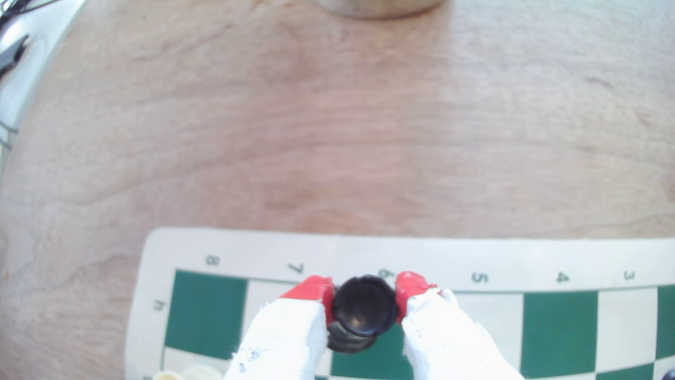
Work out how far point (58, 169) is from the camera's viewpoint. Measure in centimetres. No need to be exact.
It's about 22 centimetres away.

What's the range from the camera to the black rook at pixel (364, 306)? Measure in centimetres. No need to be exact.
About 11 centimetres.

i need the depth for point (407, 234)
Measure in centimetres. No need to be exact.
Roughly 18 centimetres from the viewpoint.

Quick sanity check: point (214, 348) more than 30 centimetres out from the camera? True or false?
false

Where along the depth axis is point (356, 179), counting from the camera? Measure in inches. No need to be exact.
Estimated at 7 inches.

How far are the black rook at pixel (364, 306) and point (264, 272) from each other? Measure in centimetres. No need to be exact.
The distance is about 8 centimetres.

